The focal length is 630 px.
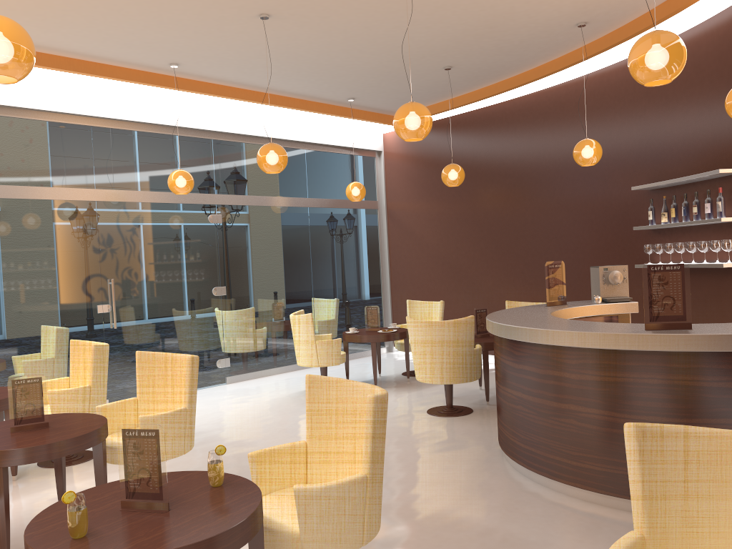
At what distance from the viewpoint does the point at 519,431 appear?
4526mm

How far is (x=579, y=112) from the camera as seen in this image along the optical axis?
8067 millimetres

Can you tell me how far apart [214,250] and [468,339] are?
4.09 meters

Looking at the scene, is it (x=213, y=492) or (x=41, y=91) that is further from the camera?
(x=41, y=91)

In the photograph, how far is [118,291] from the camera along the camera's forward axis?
7783 millimetres

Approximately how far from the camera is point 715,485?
207 cm

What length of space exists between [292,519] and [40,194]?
230 inches

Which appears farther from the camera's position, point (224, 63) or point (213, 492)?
point (224, 63)

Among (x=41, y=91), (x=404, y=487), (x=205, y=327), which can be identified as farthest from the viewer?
(x=205, y=327)

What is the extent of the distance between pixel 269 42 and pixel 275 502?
521cm

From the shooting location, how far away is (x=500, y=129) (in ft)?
30.1

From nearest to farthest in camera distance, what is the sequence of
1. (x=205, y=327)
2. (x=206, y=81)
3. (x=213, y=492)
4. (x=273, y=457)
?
(x=213, y=492) < (x=273, y=457) < (x=206, y=81) < (x=205, y=327)

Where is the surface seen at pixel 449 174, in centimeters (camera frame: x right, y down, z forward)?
(104, -125, 790)

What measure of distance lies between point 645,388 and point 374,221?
24.7ft

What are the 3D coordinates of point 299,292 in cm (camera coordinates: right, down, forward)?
(-102, 28, 975)

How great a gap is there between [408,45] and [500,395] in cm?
419

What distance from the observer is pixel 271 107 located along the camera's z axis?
9.08 meters

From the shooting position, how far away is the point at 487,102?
945cm

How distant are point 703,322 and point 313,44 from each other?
16.6ft

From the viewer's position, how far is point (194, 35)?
647cm

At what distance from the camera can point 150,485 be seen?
2.46 meters

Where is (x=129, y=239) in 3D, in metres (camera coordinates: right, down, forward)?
(-2.95, -0.43, 7.89)

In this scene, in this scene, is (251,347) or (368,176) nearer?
(251,347)
